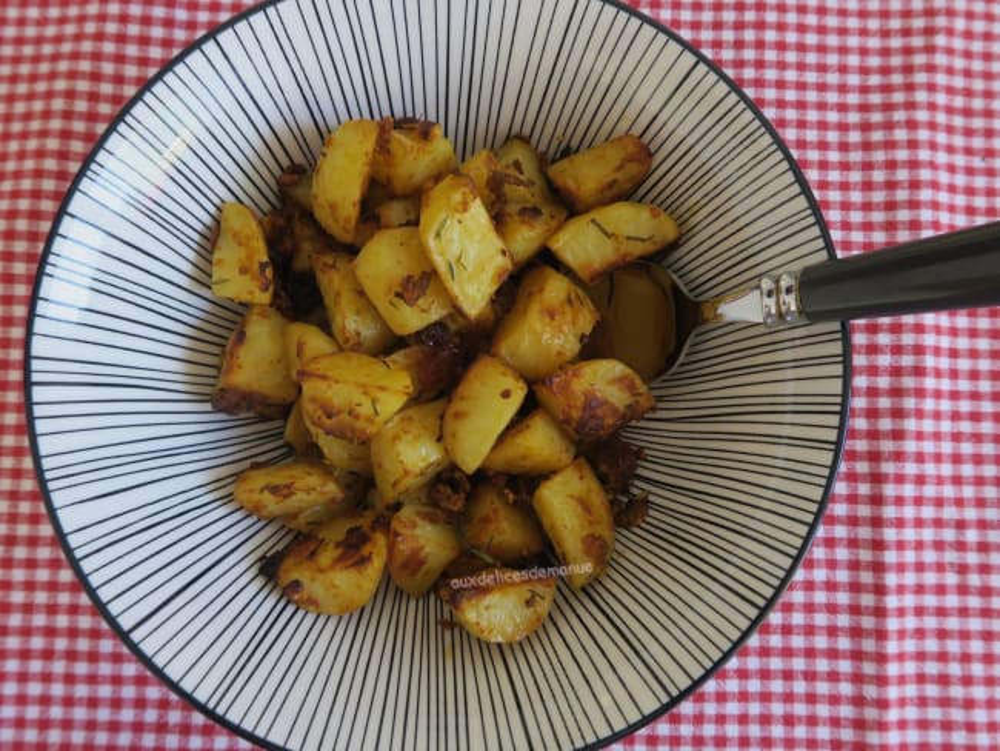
How long is the roasted potato seen at (463, 243) physically (m)? Number only. 0.038
teleop here, will the roasted potato seen at (463, 243) fit between the pads at 0.032 m open? yes
